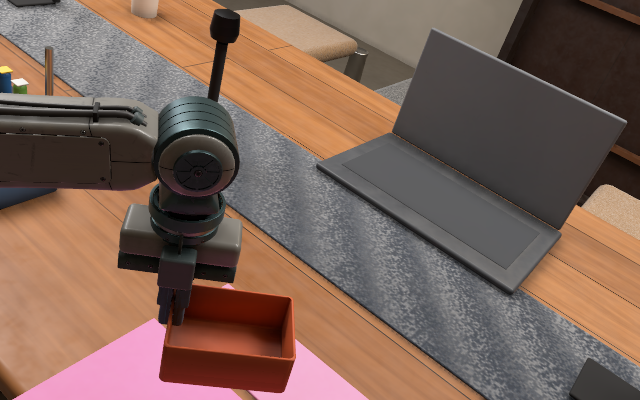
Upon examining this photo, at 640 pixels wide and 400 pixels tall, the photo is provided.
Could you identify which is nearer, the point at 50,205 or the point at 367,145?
the point at 50,205

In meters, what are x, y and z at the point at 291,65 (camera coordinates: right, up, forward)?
(-0.090, 0.424, 1.864)

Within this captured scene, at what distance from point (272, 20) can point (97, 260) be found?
2255mm

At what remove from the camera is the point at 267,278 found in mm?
1055

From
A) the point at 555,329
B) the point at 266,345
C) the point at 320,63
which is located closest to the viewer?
the point at 266,345

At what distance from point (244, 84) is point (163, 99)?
27.8 centimetres

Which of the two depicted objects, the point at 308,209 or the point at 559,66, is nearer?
the point at 308,209

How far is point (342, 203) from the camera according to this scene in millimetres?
1297

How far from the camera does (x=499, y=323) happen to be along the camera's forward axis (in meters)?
1.11

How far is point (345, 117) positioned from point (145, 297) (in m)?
0.89

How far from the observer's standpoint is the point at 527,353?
41.77 inches

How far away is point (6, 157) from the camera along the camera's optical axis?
456 mm

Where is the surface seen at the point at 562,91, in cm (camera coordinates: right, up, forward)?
(53.8, 24.1, 131.1)

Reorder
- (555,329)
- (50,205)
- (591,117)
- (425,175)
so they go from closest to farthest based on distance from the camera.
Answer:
1. (50,205)
2. (555,329)
3. (591,117)
4. (425,175)

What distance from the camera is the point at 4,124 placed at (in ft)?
1.45

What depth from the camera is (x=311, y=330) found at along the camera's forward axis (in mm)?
981

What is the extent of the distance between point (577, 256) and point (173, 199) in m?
1.15

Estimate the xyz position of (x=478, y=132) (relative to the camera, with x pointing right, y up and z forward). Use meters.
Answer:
(0.391, 0.166, 1.456)

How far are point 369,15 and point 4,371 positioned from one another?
4050 mm

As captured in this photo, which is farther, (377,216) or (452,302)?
(377,216)

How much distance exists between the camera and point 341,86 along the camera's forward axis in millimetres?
1832

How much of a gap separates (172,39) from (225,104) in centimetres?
40.9

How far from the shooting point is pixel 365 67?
161.04 inches
